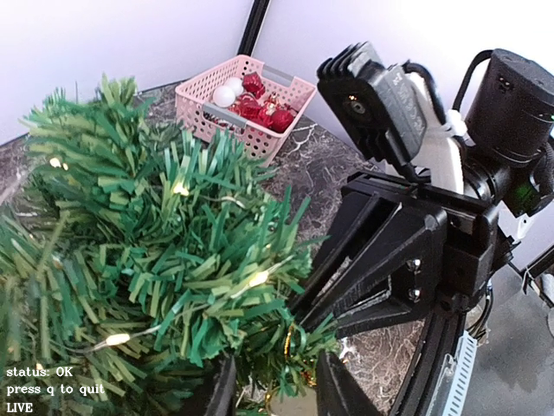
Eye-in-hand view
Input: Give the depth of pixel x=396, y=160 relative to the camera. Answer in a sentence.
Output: The depth is 4.9 in.
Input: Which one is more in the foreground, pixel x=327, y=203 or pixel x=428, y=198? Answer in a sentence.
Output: It's pixel x=428, y=198.
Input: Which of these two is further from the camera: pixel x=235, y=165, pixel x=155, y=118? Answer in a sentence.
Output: It would be pixel x=155, y=118.
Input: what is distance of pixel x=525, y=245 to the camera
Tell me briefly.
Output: 22.5 in, roughly.
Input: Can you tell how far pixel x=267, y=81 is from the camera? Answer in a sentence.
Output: It's roughly 26.7 in from the lens.
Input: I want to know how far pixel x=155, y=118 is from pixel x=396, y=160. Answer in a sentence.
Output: My estimate is 20.2 in.
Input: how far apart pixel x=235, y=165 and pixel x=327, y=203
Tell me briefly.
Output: ~16.3 in
